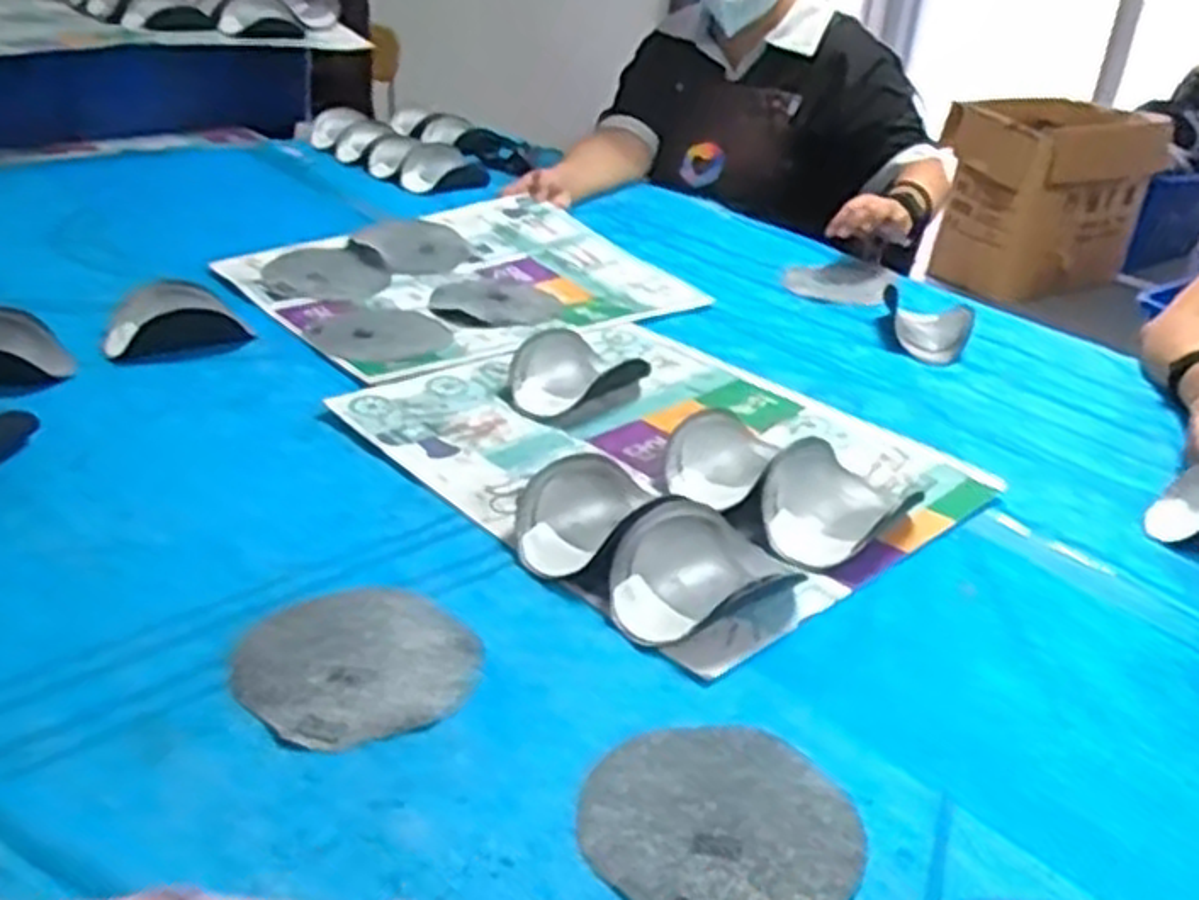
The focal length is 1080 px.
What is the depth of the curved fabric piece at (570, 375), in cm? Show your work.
Edge pixels: (523, 414), (644, 360)
Physical span ≈ 12.8 cm
Span in the image = √((644 − 523)² + (414 − 360)²) = 133 px
Distance from the camera = focal length × physical span / span in the image = 1080 × 12.8 / 133 = 103.9 cm
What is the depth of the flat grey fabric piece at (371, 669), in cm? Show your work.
Edge pixels: (234, 697), (477, 635)
Physical span ≈ 15.9 cm
Span in the image = √((477 − 234)² + (697 − 635)²) = 251 px
Distance from the camera = focal length × physical span / span in the image = 1080 × 15.9 / 251 = 68.4 cm
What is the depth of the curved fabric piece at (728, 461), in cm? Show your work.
Edge pixels: (728, 410), (670, 494)
Physical span ≈ 8.5 cm
Span in the image = √((728 − 670)² + (494 − 410)²) = 102 px
Distance from the camera = focal length × physical span / span in the image = 1080 × 8.5 / 102 = 90.0 cm
